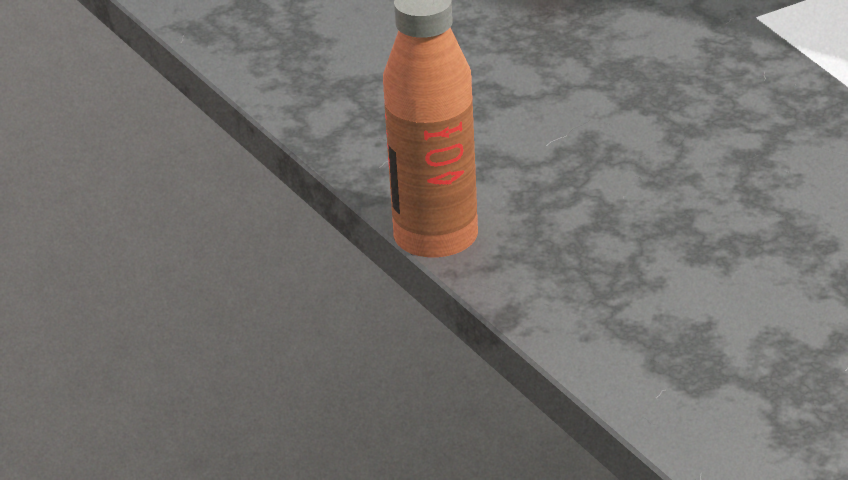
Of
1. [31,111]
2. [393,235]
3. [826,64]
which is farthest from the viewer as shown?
[31,111]

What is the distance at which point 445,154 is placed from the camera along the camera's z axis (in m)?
1.283

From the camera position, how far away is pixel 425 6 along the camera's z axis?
1.248 m

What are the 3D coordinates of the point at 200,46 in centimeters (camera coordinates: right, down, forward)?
(-14.1, -12.2, 151.3)

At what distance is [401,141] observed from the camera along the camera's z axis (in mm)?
1283

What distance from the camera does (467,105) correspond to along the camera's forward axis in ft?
4.193

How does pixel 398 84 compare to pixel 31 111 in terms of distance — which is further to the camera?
pixel 31 111

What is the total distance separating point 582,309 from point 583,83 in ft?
0.730

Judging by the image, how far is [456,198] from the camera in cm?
130.3

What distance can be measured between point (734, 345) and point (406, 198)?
0.642 ft

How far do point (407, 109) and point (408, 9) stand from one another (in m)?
0.055

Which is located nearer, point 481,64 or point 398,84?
point 398,84

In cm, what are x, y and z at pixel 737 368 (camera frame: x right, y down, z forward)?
(16.1, 6.6, 123.2)

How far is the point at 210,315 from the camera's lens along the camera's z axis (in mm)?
2403

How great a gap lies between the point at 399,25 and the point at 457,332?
17.4 centimetres

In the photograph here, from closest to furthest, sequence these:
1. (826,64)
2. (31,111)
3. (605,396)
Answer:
(605,396) → (826,64) → (31,111)

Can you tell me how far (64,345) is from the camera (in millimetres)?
2376

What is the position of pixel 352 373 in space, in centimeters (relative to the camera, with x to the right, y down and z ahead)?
(-6.9, 12.9, 231.9)

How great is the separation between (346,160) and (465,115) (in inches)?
5.59

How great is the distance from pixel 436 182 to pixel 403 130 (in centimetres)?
3.6

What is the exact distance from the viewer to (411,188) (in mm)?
1297

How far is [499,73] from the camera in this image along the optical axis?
4.824 ft

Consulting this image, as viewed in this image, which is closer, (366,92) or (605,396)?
(605,396)
